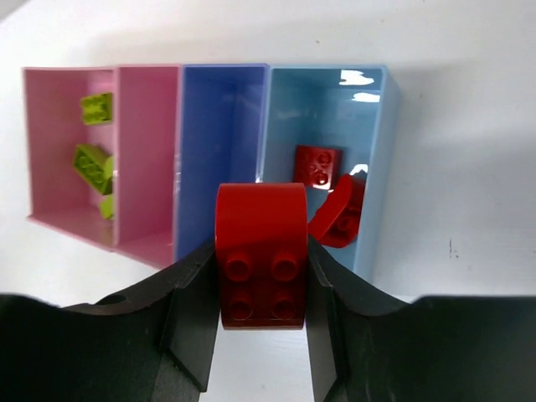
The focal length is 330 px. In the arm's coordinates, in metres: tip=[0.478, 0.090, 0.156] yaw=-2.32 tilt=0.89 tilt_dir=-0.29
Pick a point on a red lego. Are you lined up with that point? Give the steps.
Red lego: at (261, 218)
Spot straight below the gripper: (335, 213)
Gap right in the image ≈ 0.018 m, after correcting for the viewing angle (in raw pixels, the point is left of the landing spot)
Gap up in the image ≈ 0.016 m
Image right, in the arm's axes = (cos(yaw), sin(yaw)) = (cos(-2.32), sin(-2.32)) = (-0.681, -0.732)
Image up, in the arm's axes = (-sin(yaw), cos(yaw)) = (0.732, -0.681)
Move = gap right × image right + gap up × image up = 0.018 × (-0.681, -0.732) + 0.016 × (0.732, -0.681) = (-0.001, -0.024) m
Target = tip + move = (0.478, 0.090) + (-0.001, -0.024) = (0.477, 0.066) m
Distance to move = √((-0.001)² + (-0.024)²) = 0.024 m
Lined up (within 0.02 m)? 0.024 ≥ 0.02, so no
